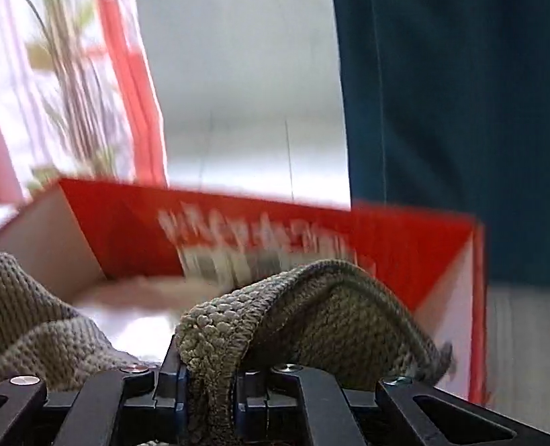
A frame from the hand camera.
Measured from the camera, the spot at [340, 137] is 74.1 in away.
The spot at [330, 193] lies at roughly 60.9 in from the camera.
The camera's distance to the spot at [418, 100] is greater than its distance to the spot at [301, 213] by 2.8 in.
Judging by eye, the spot at [95, 5] is 31.8 in from the camera.
Depth comparison of the spot at [285, 229] and the spot at [191, 160]: the farther is the spot at [191, 160].
The vector from the spot at [340, 137] to the spot at [95, 5] has a length of 47.9 in.
